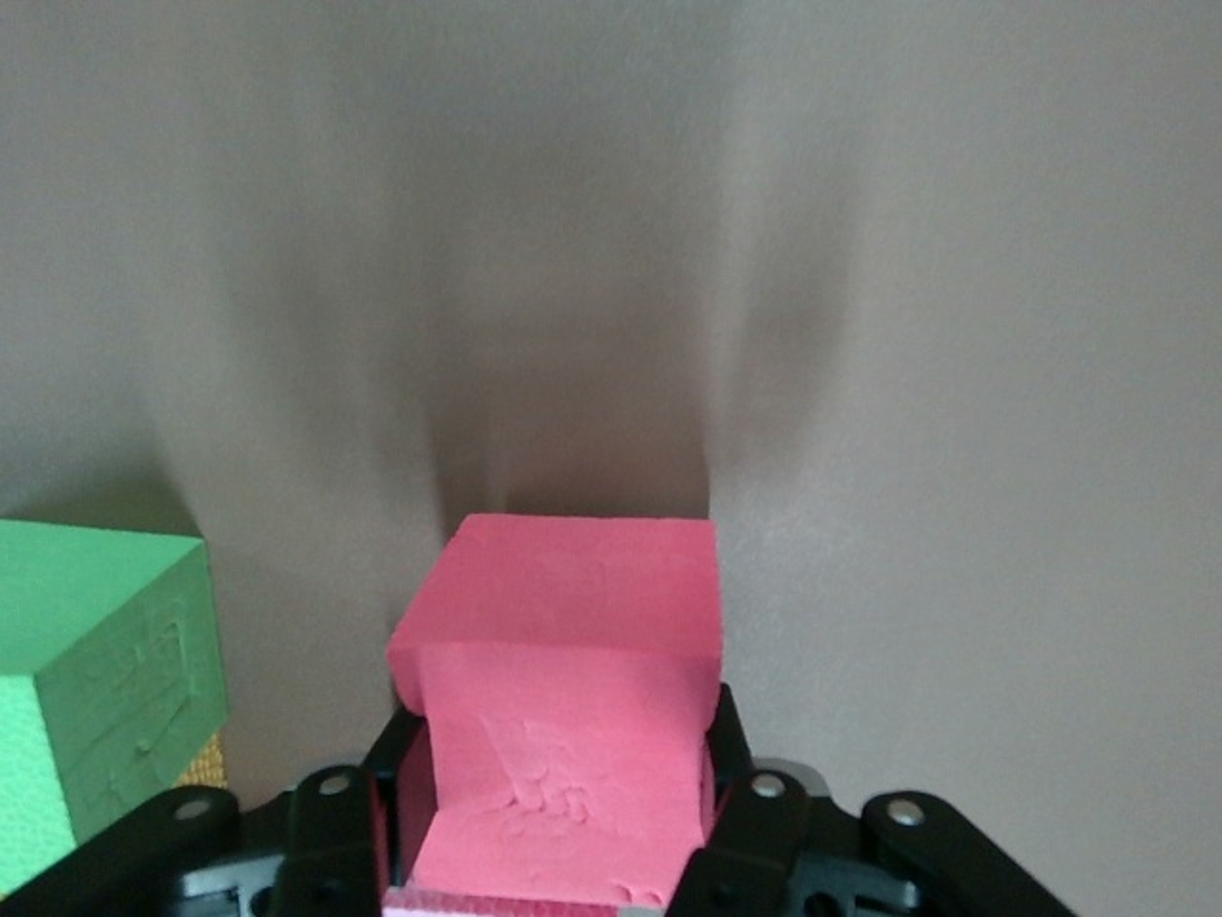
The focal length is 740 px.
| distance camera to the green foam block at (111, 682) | 16.6 centimeters |
